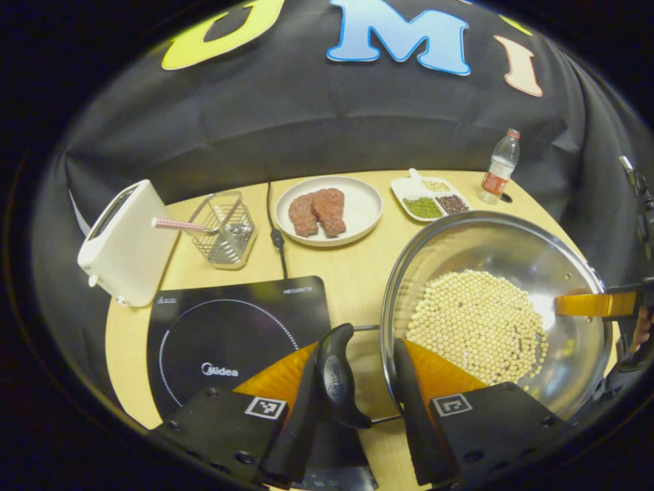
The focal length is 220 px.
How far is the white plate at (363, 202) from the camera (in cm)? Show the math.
True span ≈ 21.6 cm
Opposite edges: (275, 211), (381, 211)
Span in the image = 381 - 275 = 106 px
Depth = focal length * true span / span in the image = 220 * 21.6 / 106 = 44.8 cm
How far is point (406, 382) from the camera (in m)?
0.084
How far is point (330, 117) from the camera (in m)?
0.412
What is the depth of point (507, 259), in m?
0.220
